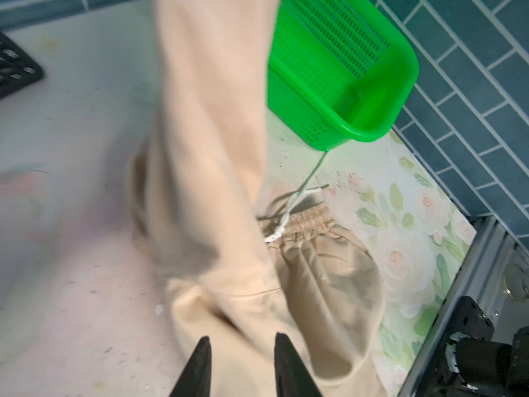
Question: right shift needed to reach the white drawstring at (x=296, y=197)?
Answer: Yes.

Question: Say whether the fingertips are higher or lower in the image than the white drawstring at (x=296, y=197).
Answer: Lower.

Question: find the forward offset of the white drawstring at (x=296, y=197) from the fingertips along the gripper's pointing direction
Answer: 27.1 cm.

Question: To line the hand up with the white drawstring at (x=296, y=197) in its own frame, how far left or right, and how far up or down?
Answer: Right by 9.0 cm, then down by 5.6 cm.

